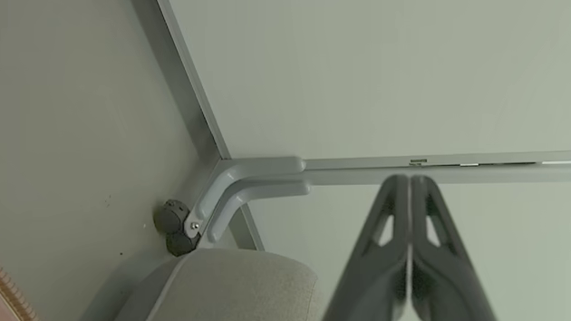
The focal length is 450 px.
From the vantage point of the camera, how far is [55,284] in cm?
69.3

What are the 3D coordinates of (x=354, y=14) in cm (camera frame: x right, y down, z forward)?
(11.7, -24.7, 74.9)

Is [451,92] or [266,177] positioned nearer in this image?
[451,92]

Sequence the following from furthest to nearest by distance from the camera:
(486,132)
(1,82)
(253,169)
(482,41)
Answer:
(253,169) → (486,132) → (482,41) → (1,82)

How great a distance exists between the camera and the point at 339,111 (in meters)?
0.88

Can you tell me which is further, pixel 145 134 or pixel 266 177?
pixel 266 177

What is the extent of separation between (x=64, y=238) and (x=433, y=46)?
64.3 cm

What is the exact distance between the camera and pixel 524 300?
1.11 meters

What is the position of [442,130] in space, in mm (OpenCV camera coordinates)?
(311, -62, 847)

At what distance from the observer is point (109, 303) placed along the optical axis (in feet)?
2.57

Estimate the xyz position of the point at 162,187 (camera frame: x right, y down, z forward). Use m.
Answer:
(-0.226, 0.051, 0.925)

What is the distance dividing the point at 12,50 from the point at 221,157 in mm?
460

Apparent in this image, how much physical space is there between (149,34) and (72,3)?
17.4 centimetres

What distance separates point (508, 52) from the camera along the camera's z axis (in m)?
0.71

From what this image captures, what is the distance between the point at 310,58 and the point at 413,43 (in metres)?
0.19

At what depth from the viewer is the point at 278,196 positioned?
103.7cm

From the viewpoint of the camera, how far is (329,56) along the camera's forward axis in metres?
0.81

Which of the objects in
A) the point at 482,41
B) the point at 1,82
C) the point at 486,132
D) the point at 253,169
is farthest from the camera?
the point at 253,169

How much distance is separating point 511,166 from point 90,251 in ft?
2.56

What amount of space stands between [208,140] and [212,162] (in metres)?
0.05

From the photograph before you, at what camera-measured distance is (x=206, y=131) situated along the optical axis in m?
1.07

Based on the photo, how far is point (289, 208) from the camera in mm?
1082

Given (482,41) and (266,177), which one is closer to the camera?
(482,41)
